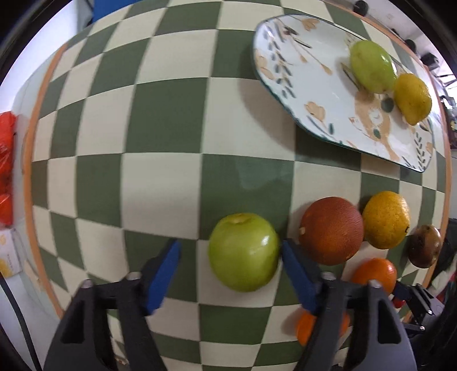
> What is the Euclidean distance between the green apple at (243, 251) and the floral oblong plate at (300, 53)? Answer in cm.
Around 19.3 centimeters, point to point.
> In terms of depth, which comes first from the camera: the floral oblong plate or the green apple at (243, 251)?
the green apple
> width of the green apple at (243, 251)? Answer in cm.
About 4.8 centimeters across.
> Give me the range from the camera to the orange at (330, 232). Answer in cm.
About 10.1 centimeters from the camera.
